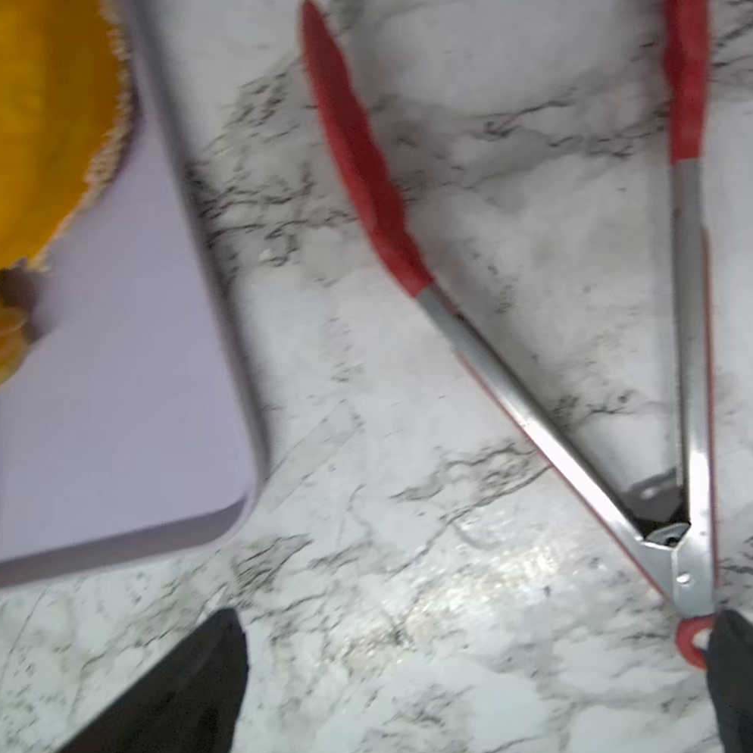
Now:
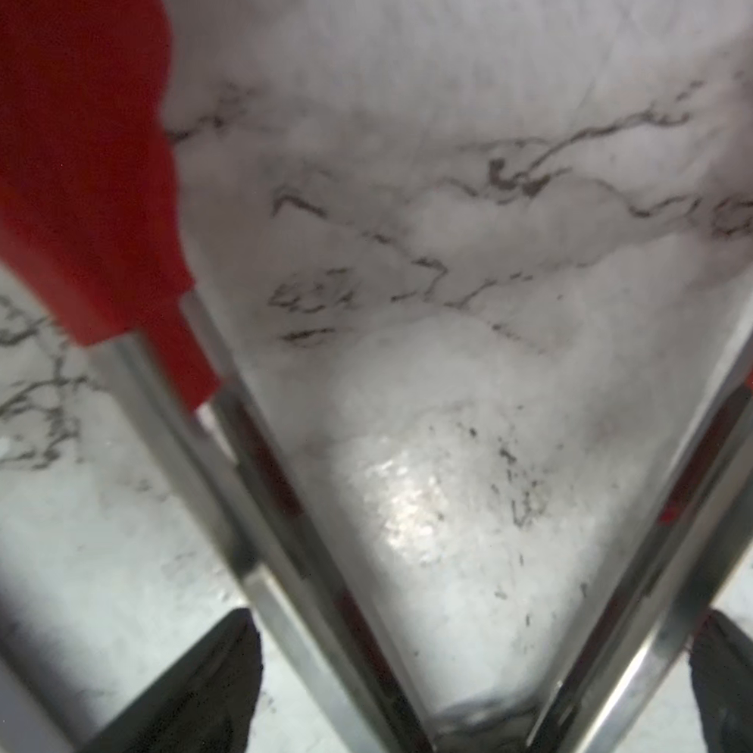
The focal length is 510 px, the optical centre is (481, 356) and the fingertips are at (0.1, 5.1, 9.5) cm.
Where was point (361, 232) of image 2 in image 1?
[431, 153]
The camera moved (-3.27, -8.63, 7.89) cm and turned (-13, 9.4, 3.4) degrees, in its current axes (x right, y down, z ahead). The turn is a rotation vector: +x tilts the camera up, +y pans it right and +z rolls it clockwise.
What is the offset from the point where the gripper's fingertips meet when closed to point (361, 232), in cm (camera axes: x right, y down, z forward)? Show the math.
In image 1: (431, 153)
Lens distortion: small, but non-square pixels can throw off triangulation
Depth by eye ≈ 7.8 cm
Right of the camera = (x - centre x) · depth / focal length = (361 - 481) · 7.8 / 510 = -1.8 cm
Down from the camera = (y - centre y) · depth / focal length = (232 - 356) · 7.8 / 510 = -1.9 cm
From the fingertips = (right, down, depth) - fingertips = (-1.8, -1.9, 7.8) - (0.1, 5.1, 9.5) = (-1.9, -7.0, -1.7) cm
Is that point where the fingertips would close? no
